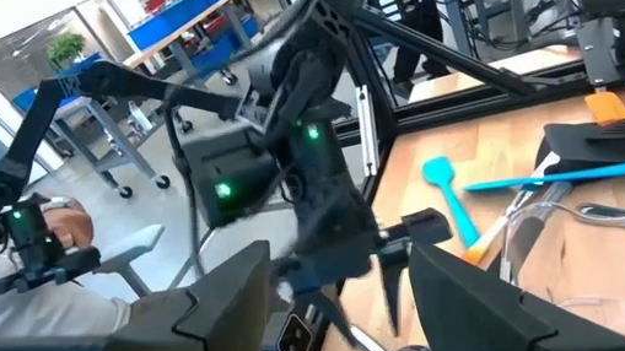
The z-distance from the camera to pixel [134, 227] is 316.5 centimeters.
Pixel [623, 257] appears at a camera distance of 35.4 centimeters.
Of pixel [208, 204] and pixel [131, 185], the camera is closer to pixel [208, 204].
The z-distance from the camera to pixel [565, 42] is 67.8 centimeters.
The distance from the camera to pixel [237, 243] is 226.9 centimeters.
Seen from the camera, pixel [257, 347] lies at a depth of 9.1 centimeters.
